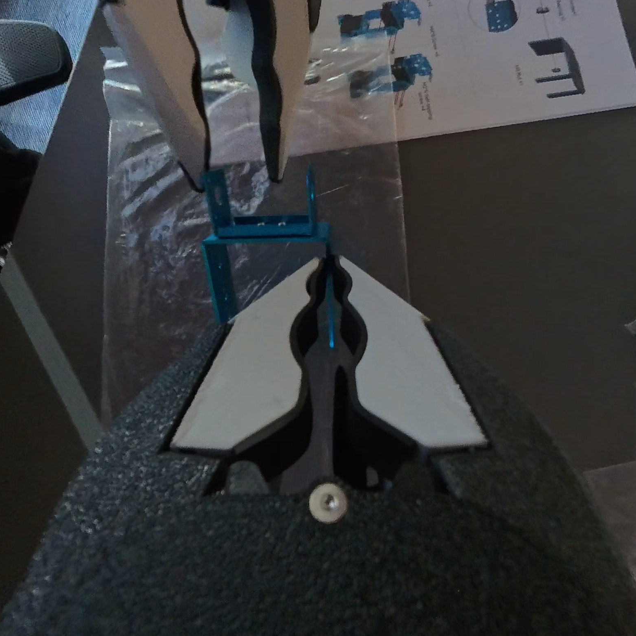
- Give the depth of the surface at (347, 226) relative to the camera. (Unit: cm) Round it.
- Around 19 centimeters
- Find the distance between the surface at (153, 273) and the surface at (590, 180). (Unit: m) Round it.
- Around 0.27 meters
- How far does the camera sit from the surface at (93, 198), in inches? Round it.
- Around 8 inches
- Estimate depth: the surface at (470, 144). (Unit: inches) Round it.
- Around 7 inches
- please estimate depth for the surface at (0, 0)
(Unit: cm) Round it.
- Around 105 centimeters
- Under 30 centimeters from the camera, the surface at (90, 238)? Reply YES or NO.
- YES
